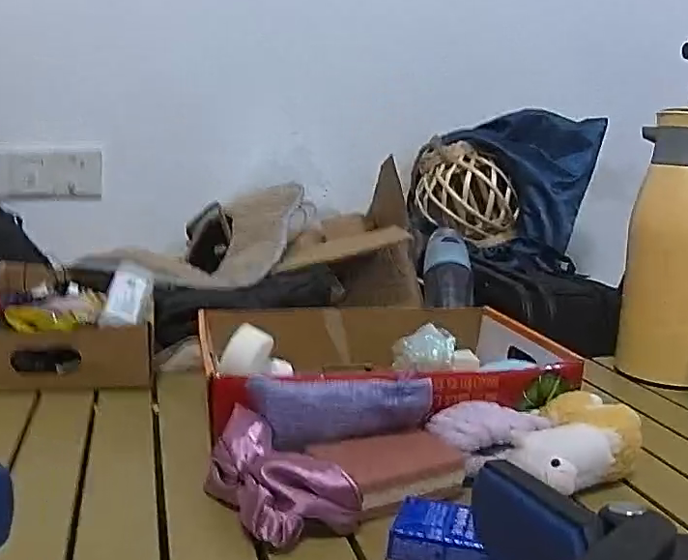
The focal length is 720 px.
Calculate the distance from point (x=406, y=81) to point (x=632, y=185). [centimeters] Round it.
Going straight from point (x=406, y=81) to point (x=632, y=185) covers 59 centimeters.
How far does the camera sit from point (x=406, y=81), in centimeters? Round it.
Point (x=406, y=81) appears at a camera distance of 137 centimeters.
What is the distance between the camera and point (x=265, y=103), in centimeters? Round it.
The distance between the lens and point (x=265, y=103) is 130 centimeters.
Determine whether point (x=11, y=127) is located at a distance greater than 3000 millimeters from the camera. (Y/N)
N
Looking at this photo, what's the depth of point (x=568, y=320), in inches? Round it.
Point (x=568, y=320) has a depth from the camera of 43 inches.
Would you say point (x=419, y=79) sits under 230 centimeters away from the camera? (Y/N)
Y
